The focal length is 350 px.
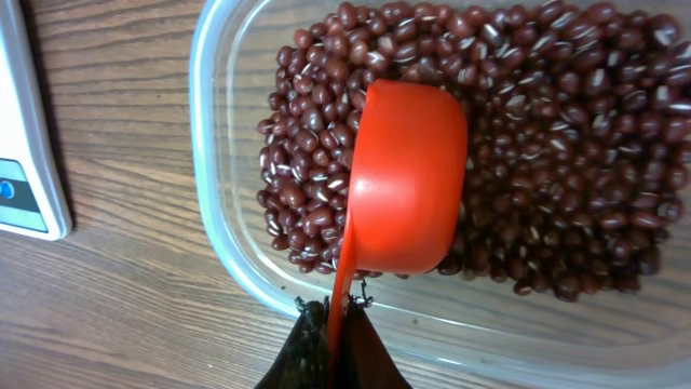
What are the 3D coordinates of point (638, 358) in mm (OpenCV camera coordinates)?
(133, 74, 156)

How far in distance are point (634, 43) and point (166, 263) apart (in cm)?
26.1

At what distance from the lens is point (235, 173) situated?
199 millimetres

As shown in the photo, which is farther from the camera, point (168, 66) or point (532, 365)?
point (168, 66)

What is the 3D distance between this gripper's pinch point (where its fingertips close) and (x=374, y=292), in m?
0.100

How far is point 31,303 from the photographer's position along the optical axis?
307 millimetres

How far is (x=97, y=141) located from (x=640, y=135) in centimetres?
28.1

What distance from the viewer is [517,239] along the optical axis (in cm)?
11.9

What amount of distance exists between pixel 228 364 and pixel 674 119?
0.877ft

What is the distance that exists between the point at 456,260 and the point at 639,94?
2.87 inches

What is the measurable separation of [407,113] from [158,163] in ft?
0.603

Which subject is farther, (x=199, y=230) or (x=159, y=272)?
(x=159, y=272)

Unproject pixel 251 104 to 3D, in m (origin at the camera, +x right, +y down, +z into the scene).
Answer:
(-0.048, -0.047, 0.185)

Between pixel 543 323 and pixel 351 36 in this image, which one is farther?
pixel 543 323

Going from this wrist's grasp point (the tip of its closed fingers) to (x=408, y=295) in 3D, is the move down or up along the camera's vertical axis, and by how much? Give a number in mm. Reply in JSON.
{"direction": "down", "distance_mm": 19}

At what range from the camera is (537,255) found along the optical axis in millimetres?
118

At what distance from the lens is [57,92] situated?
230mm

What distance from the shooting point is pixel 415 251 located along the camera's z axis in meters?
0.088

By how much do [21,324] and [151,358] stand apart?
0.512ft

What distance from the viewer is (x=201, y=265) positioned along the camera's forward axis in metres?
0.228

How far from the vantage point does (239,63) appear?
181mm

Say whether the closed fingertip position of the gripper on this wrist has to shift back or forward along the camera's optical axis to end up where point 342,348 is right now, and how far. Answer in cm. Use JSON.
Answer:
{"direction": "back", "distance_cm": 2.0}

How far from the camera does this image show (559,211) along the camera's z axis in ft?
0.374

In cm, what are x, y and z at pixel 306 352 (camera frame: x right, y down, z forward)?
(-0.7, 3.0, 6.6)

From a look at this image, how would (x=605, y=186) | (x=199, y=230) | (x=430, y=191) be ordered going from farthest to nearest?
1. (x=199, y=230)
2. (x=605, y=186)
3. (x=430, y=191)

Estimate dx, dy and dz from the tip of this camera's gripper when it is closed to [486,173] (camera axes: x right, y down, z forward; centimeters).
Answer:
(4.9, -4.1, 2.3)

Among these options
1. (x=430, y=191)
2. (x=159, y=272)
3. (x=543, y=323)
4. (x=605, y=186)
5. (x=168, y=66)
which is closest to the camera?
(x=430, y=191)
